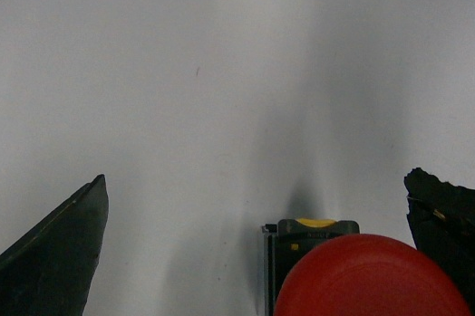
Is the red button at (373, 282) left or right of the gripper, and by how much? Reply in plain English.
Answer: The TCP must translate sideways to align with the red button at (373, 282), by 1.8 centimeters to the right.
